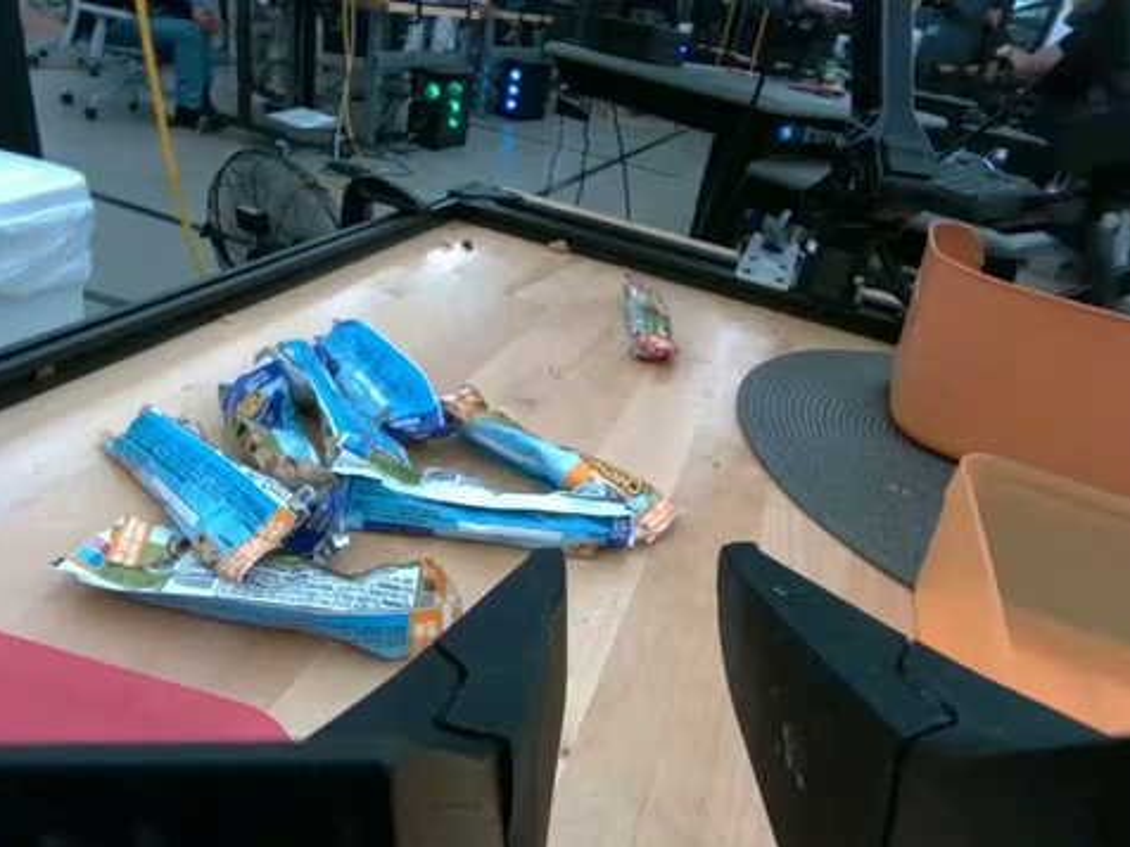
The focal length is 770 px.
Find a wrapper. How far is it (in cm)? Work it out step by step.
Position in the image: (551, 463)
Opposite edges: (444, 397), (668, 525)
Span in the image = √((668 − 444)² + (525 − 397)²) = 258 px
Real span ≈ 13.0 cm
Distance = focal length × real span / span in the image = 770 × 13.0 / 258 = 38.8 cm
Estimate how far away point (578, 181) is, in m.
3.342
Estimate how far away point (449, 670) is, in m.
0.070
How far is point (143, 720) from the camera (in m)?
0.165
